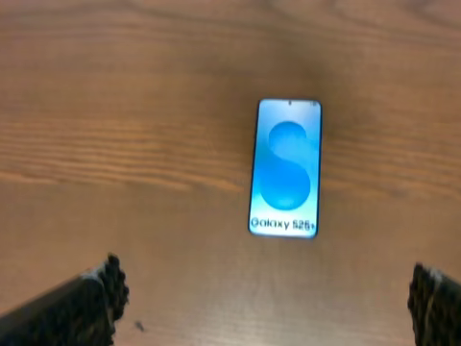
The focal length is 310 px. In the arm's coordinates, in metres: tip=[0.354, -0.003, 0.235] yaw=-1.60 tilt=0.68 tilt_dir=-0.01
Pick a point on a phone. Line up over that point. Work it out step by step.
Phone: at (282, 216)
Where the gripper would land: (272, 257)
Error right in the picture ≈ 0.011 m
Error up in the picture ≈ 0.042 m
Picture right, in the arm's axes = (cos(yaw), sin(yaw)) = (cos(-1.60), sin(-1.60)) = (-0.029, -1.000)
Picture up, in the arm's axes = (-sin(yaw), cos(yaw)) = (1.000, -0.029)
Move = error right × picture right + error up × picture up = 0.011 × (-0.029, -1.000) + 0.042 × (1.000, -0.029) = (0.042, -0.012) m
Target = tip + move = (0.354, -0.003) + (0.042, -0.012) = (0.396, -0.015) m
Distance to move = √(0.042² + (-0.012)²) = 0.044 m
Lined up already (within 0.02 m)? 0.044 ≥ 0.02, so no
